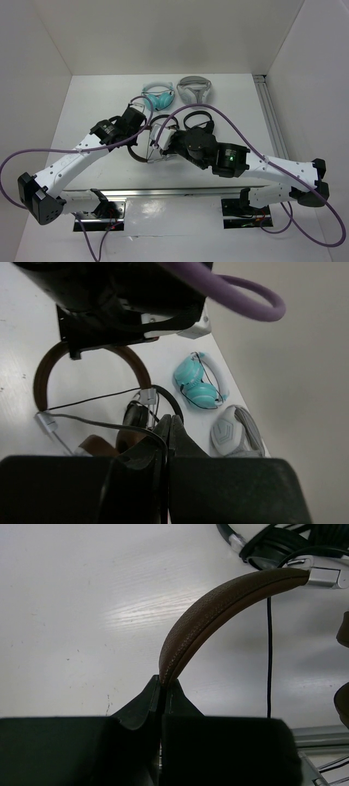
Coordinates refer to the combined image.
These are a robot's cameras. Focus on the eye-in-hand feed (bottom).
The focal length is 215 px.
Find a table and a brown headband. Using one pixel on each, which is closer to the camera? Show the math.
Table: at (81, 606), depth ≈ 33.3 cm
Brown headband: at (207, 616), depth ≈ 10.8 cm
Depths: 10.8 < 33.3
Closer: brown headband
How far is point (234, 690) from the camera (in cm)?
32.0
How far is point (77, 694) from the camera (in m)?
0.370
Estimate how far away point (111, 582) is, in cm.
31.7
